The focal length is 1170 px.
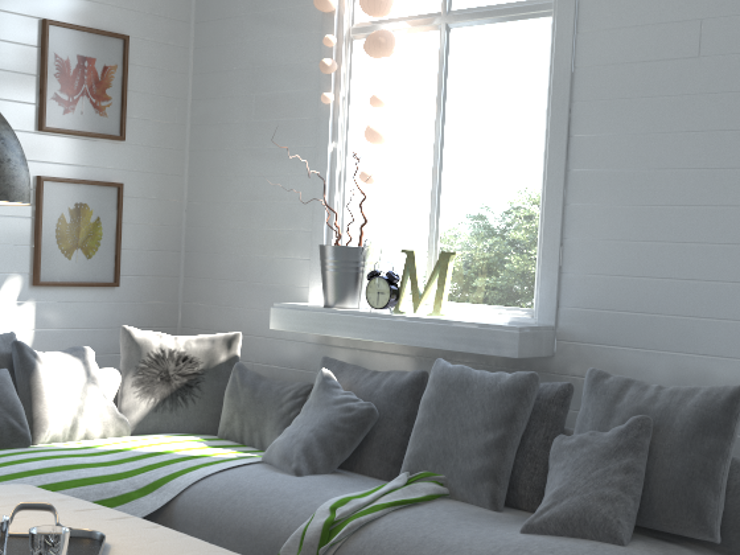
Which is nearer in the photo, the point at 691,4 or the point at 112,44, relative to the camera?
the point at 691,4

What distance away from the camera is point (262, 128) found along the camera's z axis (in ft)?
21.1

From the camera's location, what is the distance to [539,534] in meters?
4.20

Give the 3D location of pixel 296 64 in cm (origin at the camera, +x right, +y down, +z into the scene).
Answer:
(-39, -114, 628)

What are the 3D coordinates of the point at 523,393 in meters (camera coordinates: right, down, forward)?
(0.60, 0.46, 4.71)

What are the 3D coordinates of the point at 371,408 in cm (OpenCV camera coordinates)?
(1, 58, 514)

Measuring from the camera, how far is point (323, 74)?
6.14 m

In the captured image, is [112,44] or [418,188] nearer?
[418,188]

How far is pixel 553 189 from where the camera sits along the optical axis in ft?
17.3

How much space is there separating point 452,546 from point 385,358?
1.85 metres

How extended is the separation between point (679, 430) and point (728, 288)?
2.34ft

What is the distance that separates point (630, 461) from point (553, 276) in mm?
1167

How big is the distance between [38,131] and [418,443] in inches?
106

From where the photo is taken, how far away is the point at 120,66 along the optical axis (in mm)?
6408

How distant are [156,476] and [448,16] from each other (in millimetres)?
2573

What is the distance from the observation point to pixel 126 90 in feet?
21.1

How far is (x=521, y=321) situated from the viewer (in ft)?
17.7

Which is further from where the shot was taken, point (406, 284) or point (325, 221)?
point (325, 221)

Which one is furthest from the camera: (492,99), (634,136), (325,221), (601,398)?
(325,221)

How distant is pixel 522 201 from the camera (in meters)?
5.45

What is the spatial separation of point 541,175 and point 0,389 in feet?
8.59

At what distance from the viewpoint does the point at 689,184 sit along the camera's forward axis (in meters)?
4.87

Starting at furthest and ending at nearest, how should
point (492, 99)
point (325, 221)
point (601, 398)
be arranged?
point (325, 221)
point (492, 99)
point (601, 398)
